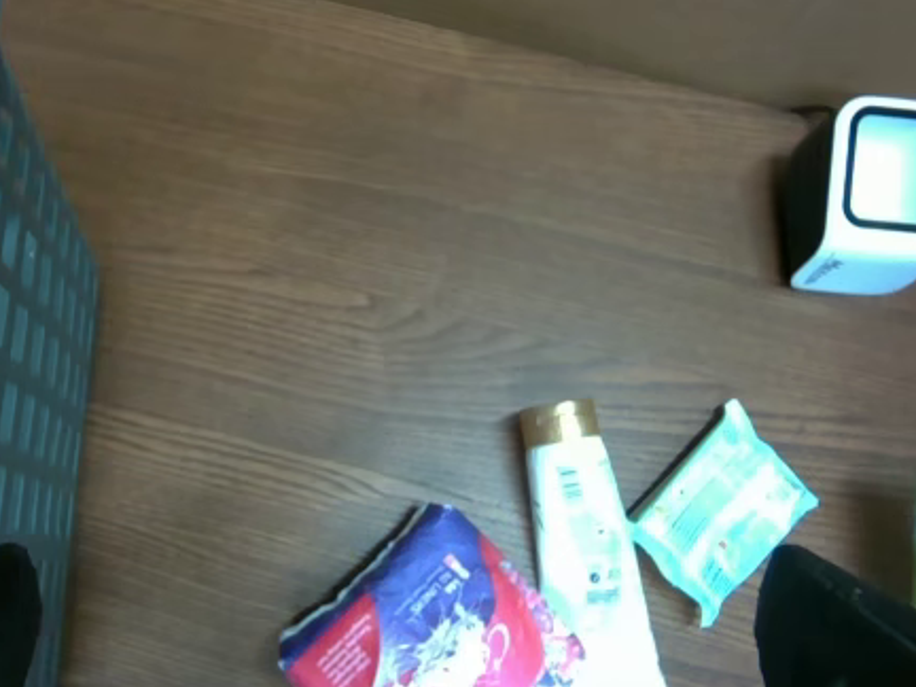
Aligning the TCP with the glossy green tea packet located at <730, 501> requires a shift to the right.
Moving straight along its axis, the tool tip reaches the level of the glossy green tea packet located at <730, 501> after 289 mm.
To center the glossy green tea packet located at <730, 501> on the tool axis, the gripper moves 227 mm right and 221 mm down.
